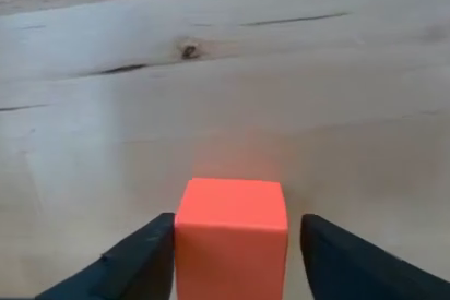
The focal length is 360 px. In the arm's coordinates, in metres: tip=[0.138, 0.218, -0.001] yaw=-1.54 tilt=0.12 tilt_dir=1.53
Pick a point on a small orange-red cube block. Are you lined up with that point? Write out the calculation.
Small orange-red cube block: at (232, 244)
Going straight down, the gripper lands at: (244, 231)
Offset right in the picture ≈ -0.003 m
Offset up in the picture ≈ 0.005 m, after correcting for the viewing angle (in raw pixels, the point is below the landing spot)
Picture right, in the arm's axes = (cos(yaw), sin(yaw)) = (cos(-1.54), sin(-1.54)) = (0.031, -1.000)
Picture up, in the arm's axes = (-sin(yaw), cos(yaw)) = (1.000, 0.031)
Move = offset right × picture right + offset up × picture up = -0.003 × (0.031, -1.000) + 0.005 × (1.000, 0.031) = (0.005, 0.003) m
Goal = tip + move = (0.138, 0.218) + (0.005, 0.003) = (0.143, 0.221) m
Distance to move = √(0.005² + 0.003²) = 0.006 m
Lined up (within 0.02 m)? 0.006 < 0.02, so yes
